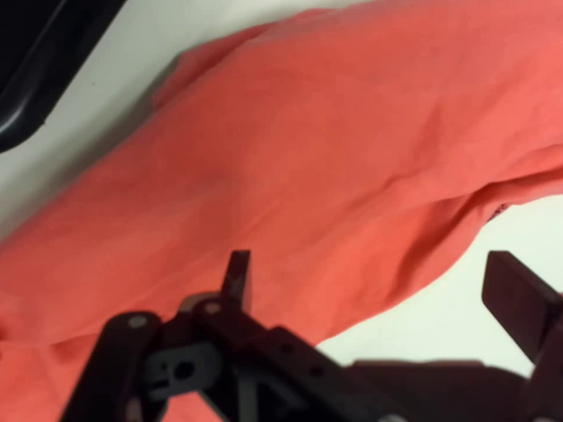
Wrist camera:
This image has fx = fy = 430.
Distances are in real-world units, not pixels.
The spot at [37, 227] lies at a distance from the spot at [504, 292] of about 169 mm.
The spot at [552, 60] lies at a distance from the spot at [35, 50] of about 207 mm.
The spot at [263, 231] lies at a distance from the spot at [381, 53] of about 88 mm.
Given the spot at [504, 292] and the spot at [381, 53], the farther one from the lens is the spot at [381, 53].
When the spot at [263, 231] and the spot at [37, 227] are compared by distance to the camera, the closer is the spot at [37, 227].
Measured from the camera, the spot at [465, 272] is 258 mm away.
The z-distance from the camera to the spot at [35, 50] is 152 mm.
